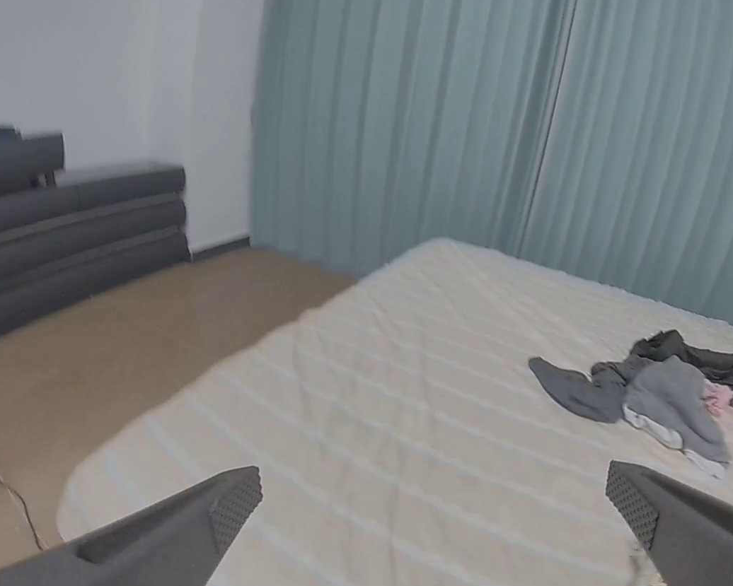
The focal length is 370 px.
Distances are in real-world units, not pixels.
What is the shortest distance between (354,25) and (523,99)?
0.953 m

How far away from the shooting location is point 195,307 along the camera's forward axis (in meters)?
1.669

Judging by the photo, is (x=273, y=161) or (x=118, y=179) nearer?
(x=118, y=179)

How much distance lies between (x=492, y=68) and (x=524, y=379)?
4.737 ft

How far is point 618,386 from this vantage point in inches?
23.77

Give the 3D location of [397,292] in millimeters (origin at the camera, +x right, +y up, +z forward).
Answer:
(85, 2, 1010)

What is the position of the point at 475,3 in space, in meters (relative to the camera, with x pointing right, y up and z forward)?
(0.449, 1.340, 1.359)

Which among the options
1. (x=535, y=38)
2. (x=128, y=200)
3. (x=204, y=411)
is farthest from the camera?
(x=128, y=200)

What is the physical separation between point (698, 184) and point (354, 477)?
5.826ft

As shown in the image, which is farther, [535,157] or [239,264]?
[239,264]

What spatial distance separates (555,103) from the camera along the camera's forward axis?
4.444 ft

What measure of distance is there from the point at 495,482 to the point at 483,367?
0.932 ft

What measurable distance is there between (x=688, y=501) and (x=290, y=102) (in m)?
2.264

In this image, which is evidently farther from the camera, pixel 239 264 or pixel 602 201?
pixel 239 264

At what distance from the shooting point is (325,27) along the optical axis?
1712 millimetres

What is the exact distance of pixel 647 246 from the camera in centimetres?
136.1

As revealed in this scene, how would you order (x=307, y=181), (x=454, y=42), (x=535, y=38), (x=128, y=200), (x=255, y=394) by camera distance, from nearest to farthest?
1. (x=255, y=394)
2. (x=535, y=38)
3. (x=454, y=42)
4. (x=128, y=200)
5. (x=307, y=181)

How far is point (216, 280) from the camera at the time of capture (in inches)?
76.97

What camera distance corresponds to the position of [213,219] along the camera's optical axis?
2.142 metres

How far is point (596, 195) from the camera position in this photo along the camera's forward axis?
1.406 metres

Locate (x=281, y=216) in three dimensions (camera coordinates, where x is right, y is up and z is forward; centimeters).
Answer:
(-53.2, 46.7, 225.4)

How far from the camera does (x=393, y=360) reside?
71.2 cm

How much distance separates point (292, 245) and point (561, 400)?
76.79 inches
